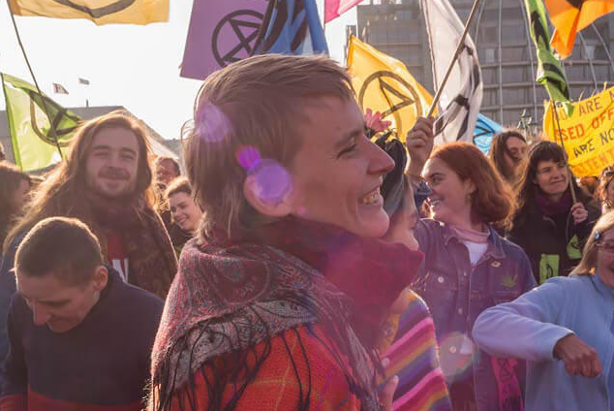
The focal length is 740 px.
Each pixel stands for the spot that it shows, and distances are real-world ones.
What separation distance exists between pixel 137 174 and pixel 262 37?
1.14 metres

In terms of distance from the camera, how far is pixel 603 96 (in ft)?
27.6

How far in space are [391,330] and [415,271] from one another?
19 cm

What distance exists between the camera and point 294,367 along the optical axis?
0.87 metres

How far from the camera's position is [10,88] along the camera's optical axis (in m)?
8.57

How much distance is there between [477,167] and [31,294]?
6.90 ft

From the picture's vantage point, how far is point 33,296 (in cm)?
225

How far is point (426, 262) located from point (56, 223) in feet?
5.16

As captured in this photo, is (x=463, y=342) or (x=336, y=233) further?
(x=463, y=342)

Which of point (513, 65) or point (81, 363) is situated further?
point (513, 65)

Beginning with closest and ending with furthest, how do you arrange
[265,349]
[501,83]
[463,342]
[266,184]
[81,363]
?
1. [265,349]
2. [266,184]
3. [81,363]
4. [463,342]
5. [501,83]

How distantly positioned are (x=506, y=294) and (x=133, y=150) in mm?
1725

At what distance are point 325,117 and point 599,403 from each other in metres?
1.99

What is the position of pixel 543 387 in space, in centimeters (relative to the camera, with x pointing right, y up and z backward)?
(89, -68, -270)

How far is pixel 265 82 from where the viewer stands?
3.43ft

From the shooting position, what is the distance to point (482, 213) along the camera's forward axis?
3.47 m

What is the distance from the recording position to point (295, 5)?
3.71m

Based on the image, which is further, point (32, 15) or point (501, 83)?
point (501, 83)

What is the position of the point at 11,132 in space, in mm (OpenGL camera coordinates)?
(-3133, 757, -8347)

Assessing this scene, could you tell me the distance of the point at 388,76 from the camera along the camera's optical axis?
7170mm

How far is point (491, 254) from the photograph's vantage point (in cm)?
334

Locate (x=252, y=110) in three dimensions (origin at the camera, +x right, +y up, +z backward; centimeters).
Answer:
(-7, 13, -104)

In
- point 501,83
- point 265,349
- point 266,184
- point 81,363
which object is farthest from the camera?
point 501,83
